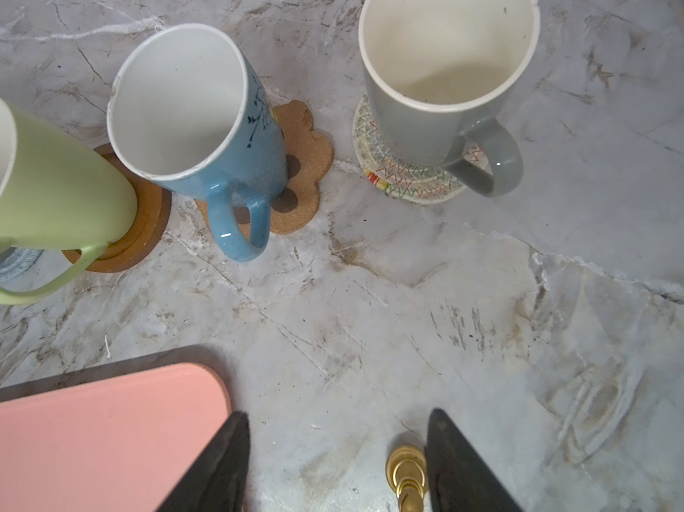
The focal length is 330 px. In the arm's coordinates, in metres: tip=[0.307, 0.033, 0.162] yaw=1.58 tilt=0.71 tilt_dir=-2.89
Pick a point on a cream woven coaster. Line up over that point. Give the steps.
Cream woven coaster: pixel (404, 184)
Spot straight below the gripper: (376, 361)
Error right in the picture: about 0.025 m
Error up in the picture: about 0.120 m
Picture right, in the arm's axes = (cos(yaw), sin(yaw)) = (cos(1.58), sin(1.58)) = (-0.009, 1.000)
Picture up, in the arm's axes = (-sin(yaw), cos(yaw)) = (-1.000, -0.009)
Move = error right * picture right + error up * picture up = 0.025 * (-0.009, 1.000) + 0.120 * (-1.000, -0.009) = (-0.120, 0.024) m
New position = tip + move = (0.307, 0.033) + (-0.120, 0.024) = (0.187, 0.057) m
Distance to move = sqrt((-0.120)^2 + 0.024^2) = 0.122 m
Lined up before moving (within 0.02 m)? 0.122 >= 0.02, so no
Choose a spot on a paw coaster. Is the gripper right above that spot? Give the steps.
Paw coaster: pixel (304, 166)
Spot straight below the gripper: (376, 361)
Error right in the picture: about -0.052 m
Error up in the picture: about 0.139 m
Picture right, in the arm's axes = (cos(yaw), sin(yaw)) = (cos(1.58), sin(1.58)) = (-0.009, 1.000)
Picture up, in the arm's axes = (-sin(yaw), cos(yaw)) = (-1.000, -0.009)
Move = error right * picture right + error up * picture up = -0.052 * (-0.009, 1.000) + 0.139 * (-1.000, -0.009) = (-0.139, -0.053) m
New position = tip + move = (0.307, 0.033) + (-0.139, -0.053) = (0.168, -0.020) m
Distance to move = sqrt((-0.139)^2 + (-0.053)^2) = 0.149 m
Lined up (within 0.02 m)? 0.149 >= 0.02, so no
